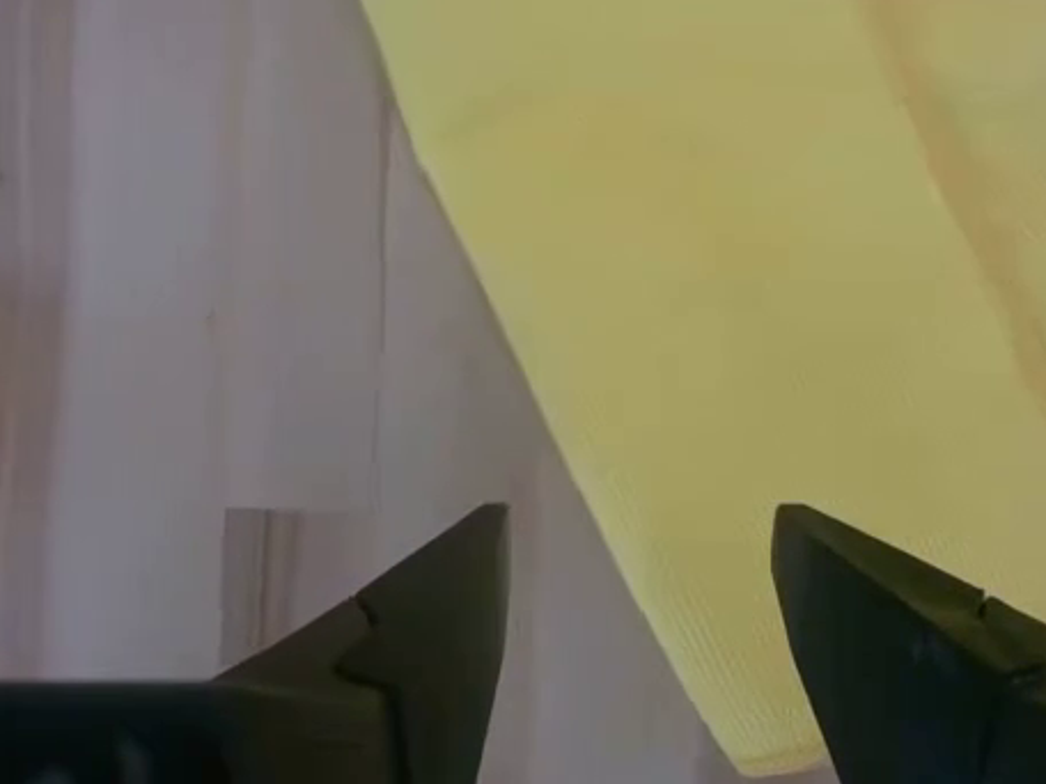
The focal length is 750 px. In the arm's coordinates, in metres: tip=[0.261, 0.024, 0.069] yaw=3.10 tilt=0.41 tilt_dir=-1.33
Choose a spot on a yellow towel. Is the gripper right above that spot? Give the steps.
Yellow towel: at (881, 283)
Going straight down, the gripper lands at: (652, 489)
Error right in the image ≈ 0.057 m
Error up in the image ≈ 0.051 m
Image right, in the arm's axes = (cos(yaw), sin(yaw)) = (cos(3.10), sin(3.10)) = (-0.999, 0.042)
Image up, in the arm's axes = (-sin(yaw), cos(yaw)) = (-0.042, -0.999)
Move = error right · image right + error up · image up = 0.057 · (-0.999, 0.042) + 0.051 · (-0.042, -0.999) = (-0.059, -0.049) m
Goal = tip + move = (0.261, 0.024) + (-0.059, -0.049) = (0.202, -0.025) m
Length of the move = √((-0.059)² + (-0.049)²) = 0.077 m
Lined up (within 0.02 m)? 0.077 ≥ 0.02, so no
